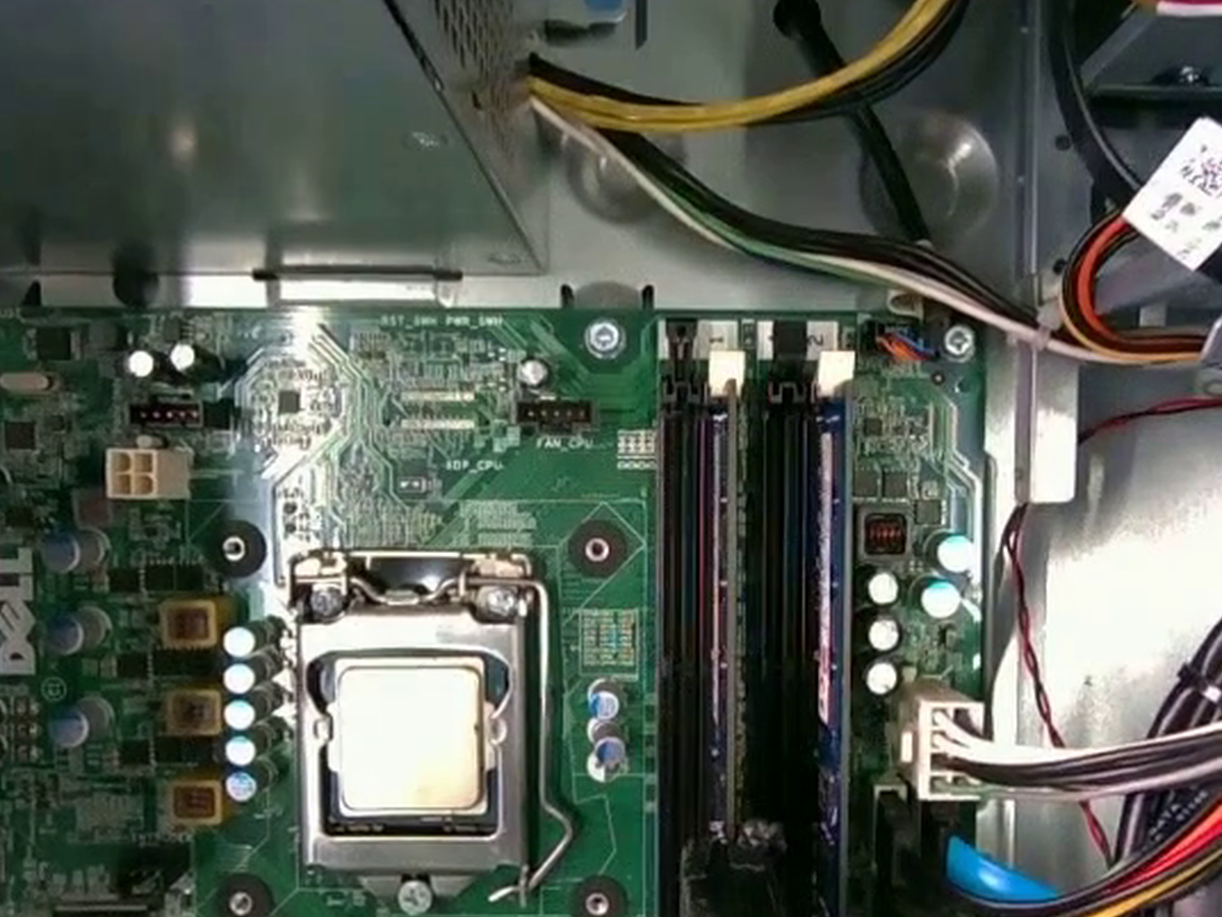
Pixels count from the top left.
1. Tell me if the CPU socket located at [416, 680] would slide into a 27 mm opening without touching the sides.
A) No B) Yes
A) No
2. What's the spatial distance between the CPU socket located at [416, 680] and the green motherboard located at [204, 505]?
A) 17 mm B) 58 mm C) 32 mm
B) 58 mm
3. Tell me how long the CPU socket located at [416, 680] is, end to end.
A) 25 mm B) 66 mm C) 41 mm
B) 66 mm
